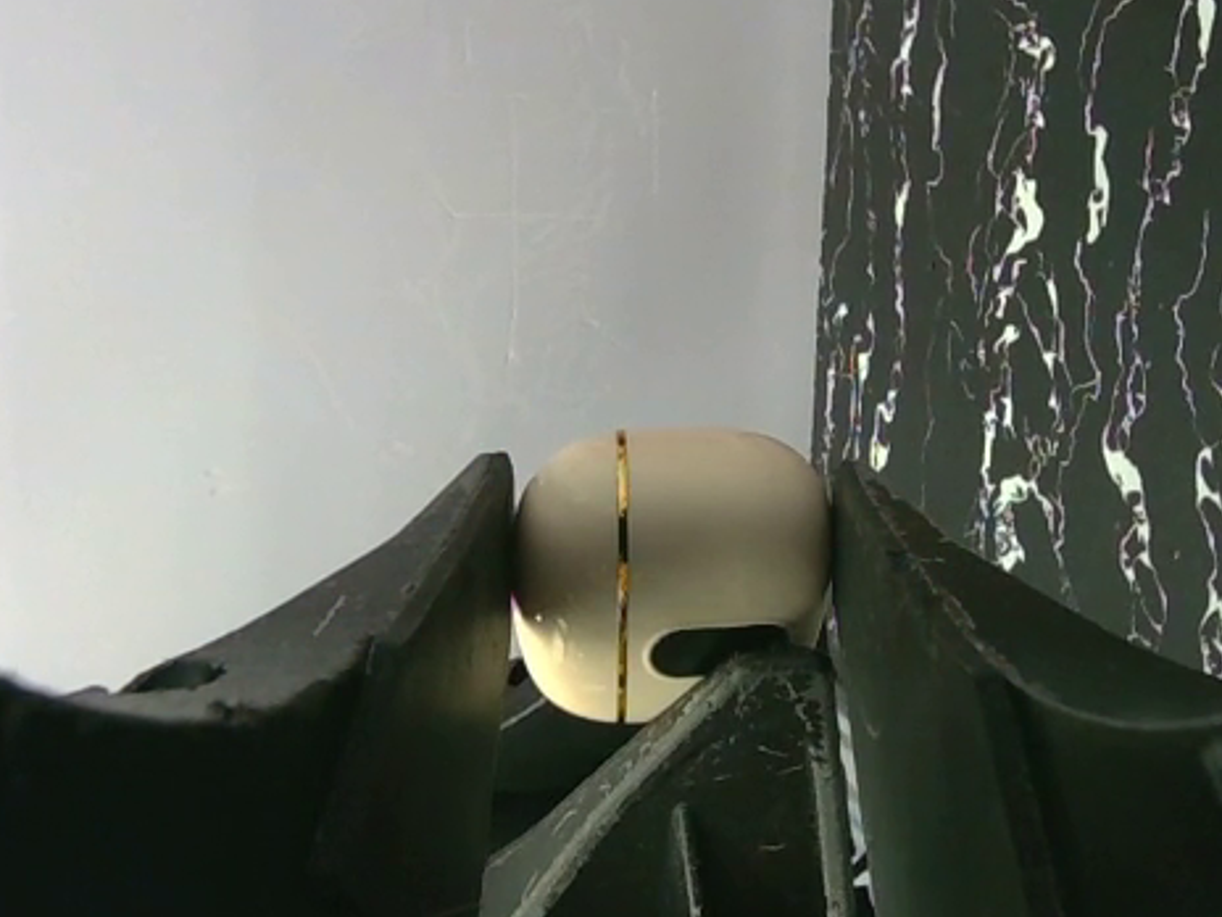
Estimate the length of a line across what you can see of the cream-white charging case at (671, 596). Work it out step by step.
Physical span ≈ 3.7 cm
Edge pixels: (671, 430), (671, 704)
Apparent span = 704 - 430 = 274 px
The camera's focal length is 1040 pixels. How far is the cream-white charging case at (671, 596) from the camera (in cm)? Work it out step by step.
Distance = focal length · physical span / apparent span = 1040 · 3.7 / 274 = 14.0 cm
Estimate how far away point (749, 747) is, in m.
0.144
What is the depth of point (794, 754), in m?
0.146
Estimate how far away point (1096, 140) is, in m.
0.467
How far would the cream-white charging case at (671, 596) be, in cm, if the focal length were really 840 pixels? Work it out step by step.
Distance = focal length · physical span / apparent span = 840 · 3.7 / 274 = 11.3 cm
